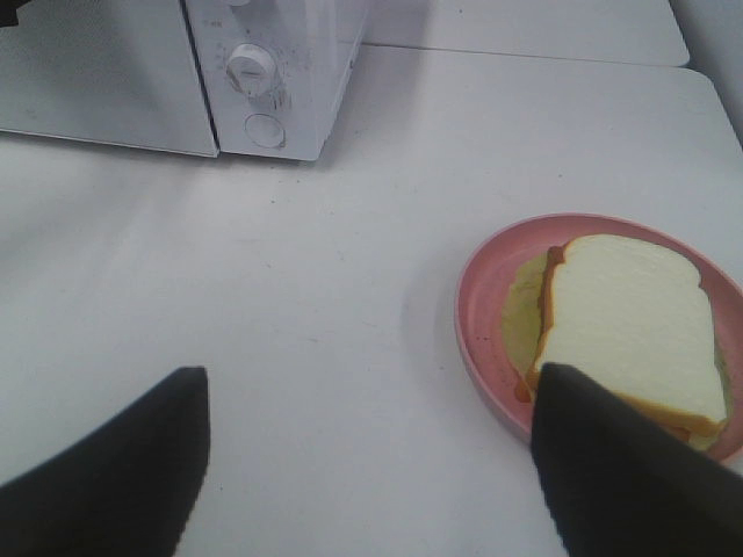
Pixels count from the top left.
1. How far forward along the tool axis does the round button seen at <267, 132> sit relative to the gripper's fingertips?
~41.9 cm.
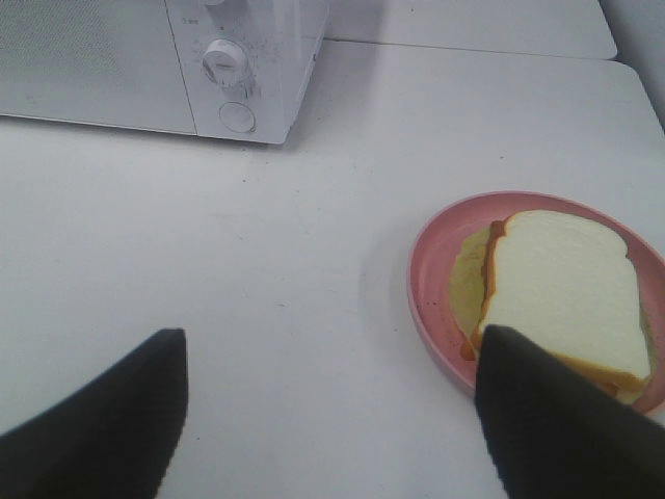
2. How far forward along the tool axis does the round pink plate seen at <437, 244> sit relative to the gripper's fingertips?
~30.3 cm.
